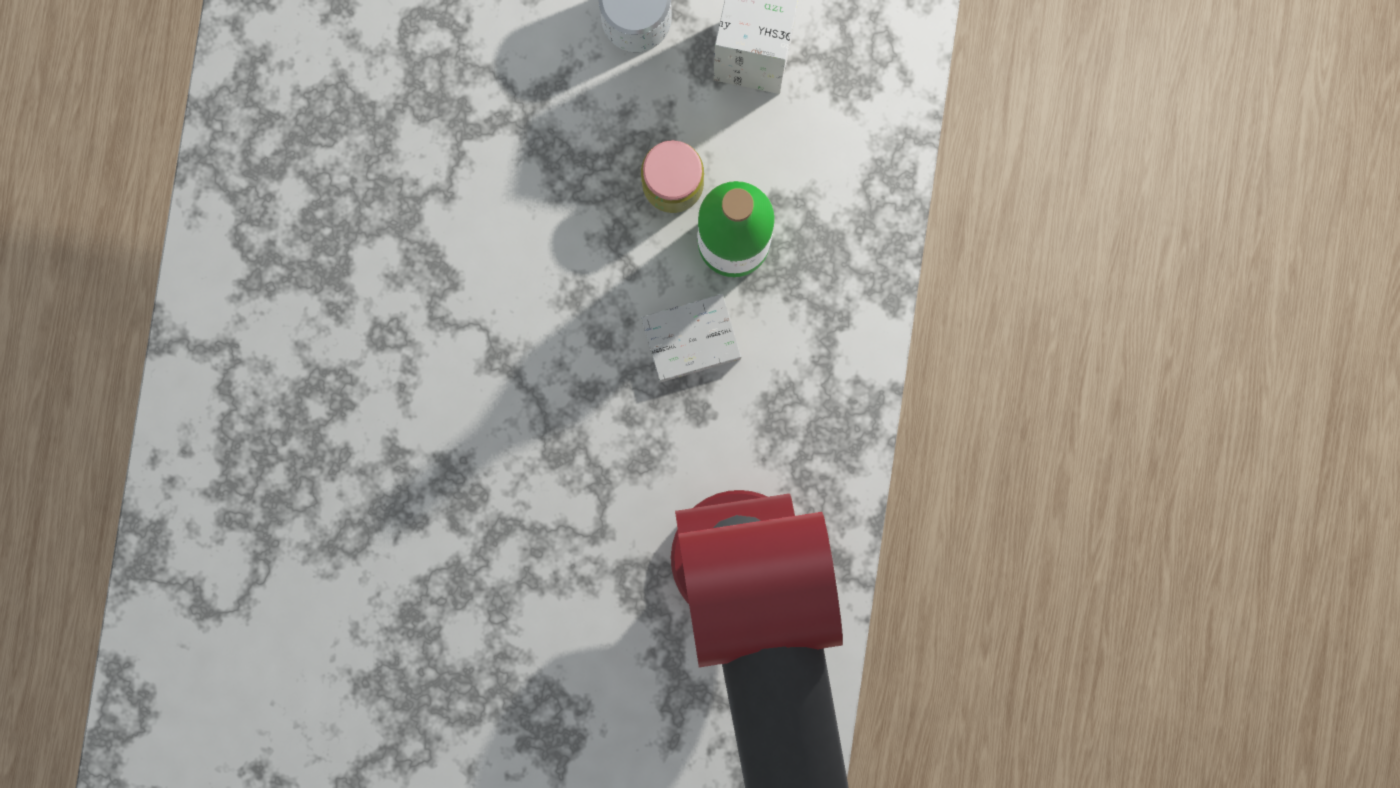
depth reading for the bottle near <735, 228>:
3.16 m
depth reading for the box near <754, 43>:
3.20 m
the spot at pixel <726, 778> depth from viewpoint:
3.36 m
the spot at pixel <213, 409> depth value:
3.38 m
which farther the jar near <672, 176> vs the spot at pixel <1315, 607>:
the spot at pixel <1315, 607>
